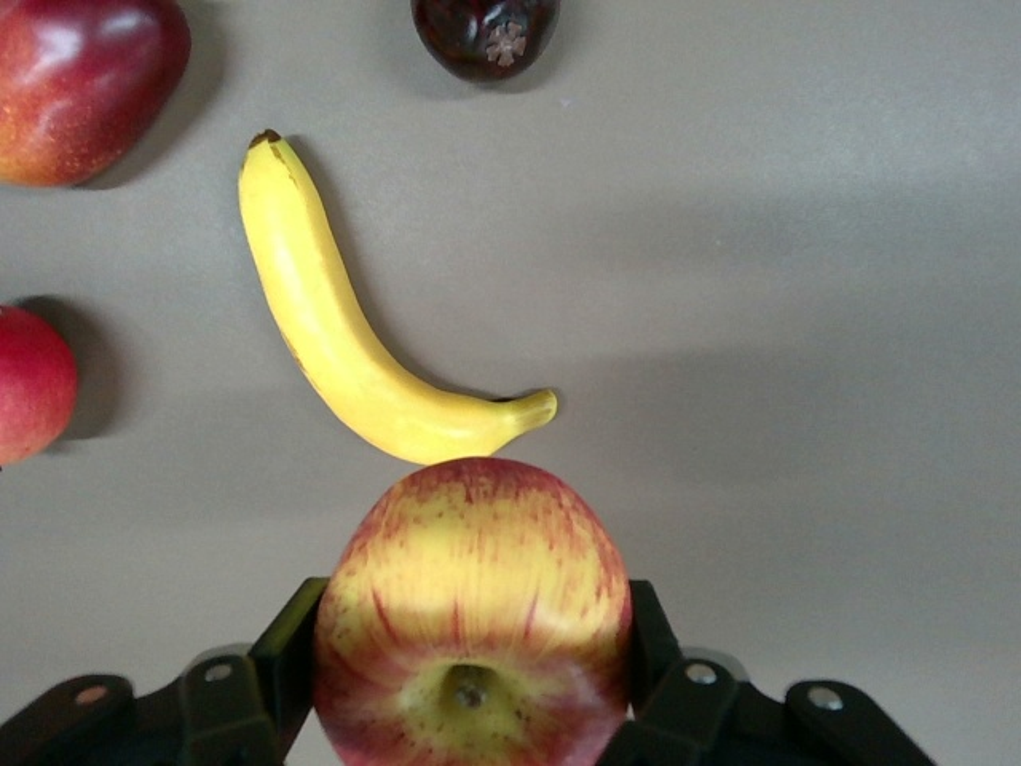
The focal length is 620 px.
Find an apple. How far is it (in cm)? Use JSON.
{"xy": [473, 634], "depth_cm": 11.8}
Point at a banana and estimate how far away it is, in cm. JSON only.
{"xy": [417, 422], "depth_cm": 29.7}
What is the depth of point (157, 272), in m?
0.317
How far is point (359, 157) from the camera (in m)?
0.300
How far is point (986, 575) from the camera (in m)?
0.355
